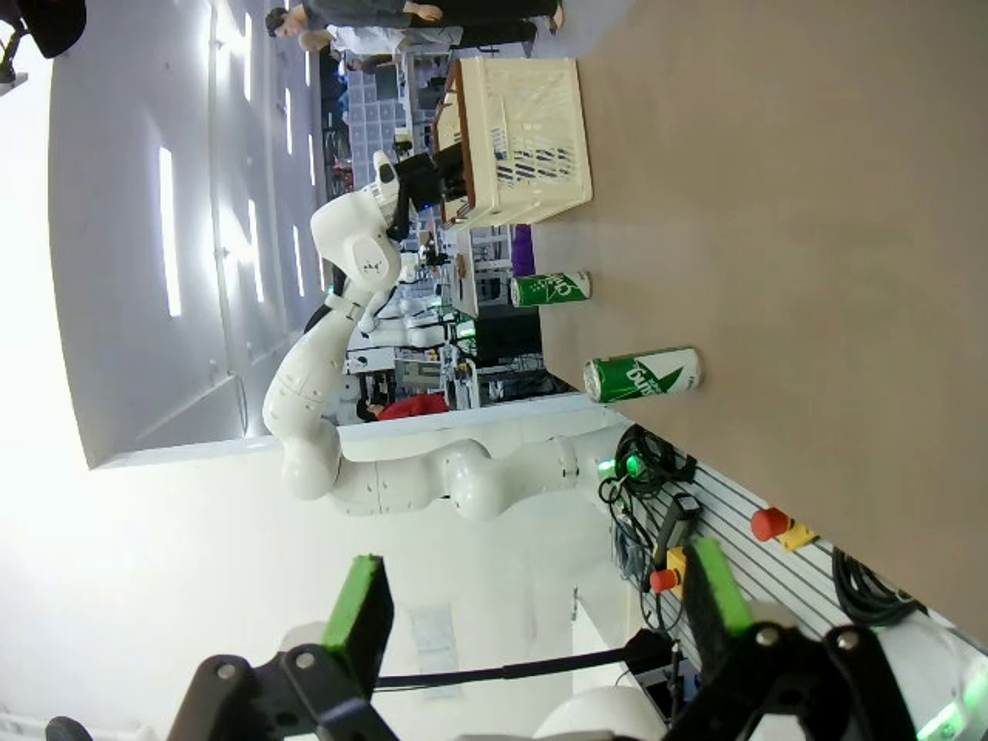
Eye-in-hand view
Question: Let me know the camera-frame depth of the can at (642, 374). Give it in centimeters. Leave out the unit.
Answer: 61.6

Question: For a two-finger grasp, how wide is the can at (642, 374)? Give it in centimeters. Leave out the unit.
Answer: 4.9

